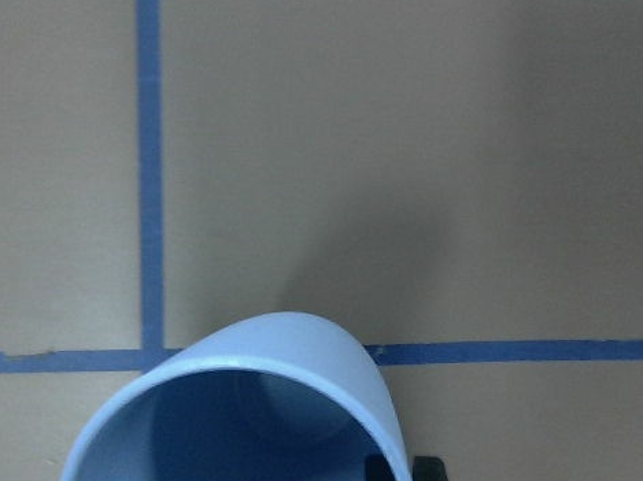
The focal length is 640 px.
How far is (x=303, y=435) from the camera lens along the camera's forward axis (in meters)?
0.239

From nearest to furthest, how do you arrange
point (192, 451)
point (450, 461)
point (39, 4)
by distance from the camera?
point (192, 451)
point (39, 4)
point (450, 461)

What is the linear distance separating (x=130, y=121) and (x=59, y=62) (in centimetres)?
3.6

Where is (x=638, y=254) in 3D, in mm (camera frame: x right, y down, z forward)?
(143, 6, 281)

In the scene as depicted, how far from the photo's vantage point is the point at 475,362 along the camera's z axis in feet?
0.932

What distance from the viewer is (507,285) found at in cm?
28.1

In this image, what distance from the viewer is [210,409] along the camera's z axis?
0.214m

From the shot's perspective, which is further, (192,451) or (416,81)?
(416,81)

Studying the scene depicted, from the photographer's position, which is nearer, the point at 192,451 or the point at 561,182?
the point at 192,451

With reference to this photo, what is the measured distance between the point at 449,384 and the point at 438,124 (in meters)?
0.116

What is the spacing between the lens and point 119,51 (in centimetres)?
26.9

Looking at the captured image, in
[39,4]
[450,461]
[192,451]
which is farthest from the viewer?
[450,461]

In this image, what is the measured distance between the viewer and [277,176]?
0.275m

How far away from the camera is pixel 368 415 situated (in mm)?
129

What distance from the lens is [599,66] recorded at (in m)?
0.273

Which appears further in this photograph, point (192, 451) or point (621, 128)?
point (621, 128)

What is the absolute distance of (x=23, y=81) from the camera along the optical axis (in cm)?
27.0

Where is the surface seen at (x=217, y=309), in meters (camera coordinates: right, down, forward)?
(-0.045, 0.030, 0.280)

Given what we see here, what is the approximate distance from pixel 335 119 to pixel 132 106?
84 mm

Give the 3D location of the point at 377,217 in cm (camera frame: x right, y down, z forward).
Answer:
(2.5, -1.0, 27.7)

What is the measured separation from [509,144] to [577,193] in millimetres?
38

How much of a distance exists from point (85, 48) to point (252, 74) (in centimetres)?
6.8

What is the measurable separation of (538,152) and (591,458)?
145mm
